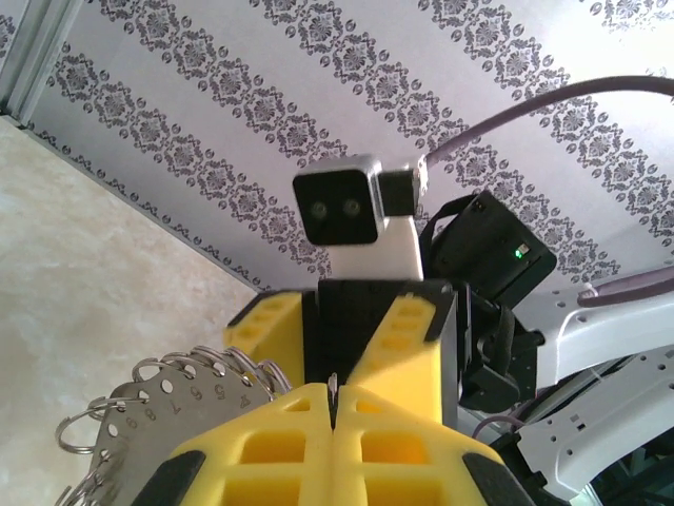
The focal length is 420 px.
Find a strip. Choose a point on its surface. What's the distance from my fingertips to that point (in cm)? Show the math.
Where the fingertips would meet: pixel (333, 407), depth ≈ 9.4 cm
Strip: pixel (174, 148), depth ≈ 62.9 cm
Ahead = object depth − fingertip depth = 62.9 − 9.4 = 53.5 cm
Right of the fingertips ≈ -23.8 cm
Down from the fingertips ≈ -19.9 cm
Straight-line distance = √(ahead² + right² + down²) = √(53.5² + (-23.8)² + (-19.9)²) = 61.8 cm
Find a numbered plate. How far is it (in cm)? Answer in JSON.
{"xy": [139, 434], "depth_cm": 11.9}
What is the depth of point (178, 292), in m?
0.50
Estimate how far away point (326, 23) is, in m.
0.55
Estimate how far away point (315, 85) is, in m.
0.59
